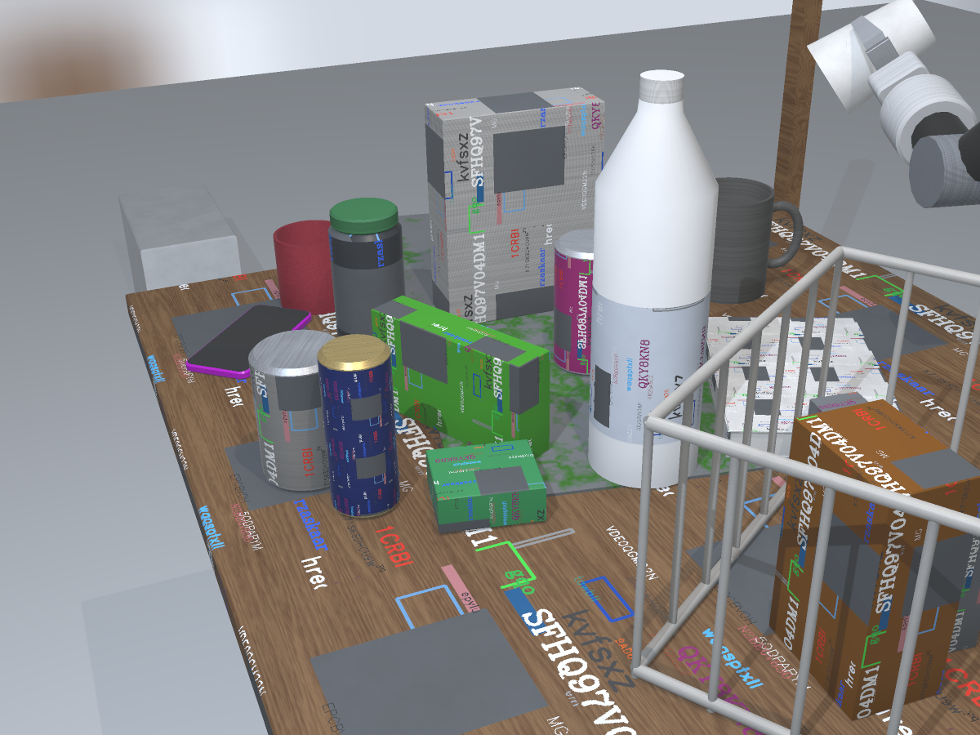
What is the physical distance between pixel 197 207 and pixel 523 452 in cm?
226.3

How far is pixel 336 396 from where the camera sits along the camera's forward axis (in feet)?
2.713

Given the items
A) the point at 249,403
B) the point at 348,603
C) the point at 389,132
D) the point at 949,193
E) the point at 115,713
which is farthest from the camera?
the point at 389,132

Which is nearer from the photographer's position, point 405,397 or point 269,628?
point 269,628

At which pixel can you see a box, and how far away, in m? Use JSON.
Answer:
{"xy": [465, 376], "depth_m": 0.934}

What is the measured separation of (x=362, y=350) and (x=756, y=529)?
1.032ft

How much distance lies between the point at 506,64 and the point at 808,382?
4695 mm

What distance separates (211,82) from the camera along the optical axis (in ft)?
17.306

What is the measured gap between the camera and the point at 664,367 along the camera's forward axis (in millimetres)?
853

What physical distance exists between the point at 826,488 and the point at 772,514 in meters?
0.288

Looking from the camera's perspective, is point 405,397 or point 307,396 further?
point 405,397

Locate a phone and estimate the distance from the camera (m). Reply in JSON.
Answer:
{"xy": [242, 338], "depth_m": 1.135}

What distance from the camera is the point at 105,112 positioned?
4.857 m

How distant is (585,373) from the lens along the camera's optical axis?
3.480ft

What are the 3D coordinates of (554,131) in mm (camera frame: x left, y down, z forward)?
(-61, -225, 1102)

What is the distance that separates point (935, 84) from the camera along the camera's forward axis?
1.041 metres

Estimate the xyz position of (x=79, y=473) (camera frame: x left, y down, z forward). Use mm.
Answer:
(853, 220, 2408)

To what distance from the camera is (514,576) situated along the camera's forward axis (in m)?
0.814

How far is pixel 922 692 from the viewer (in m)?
0.699
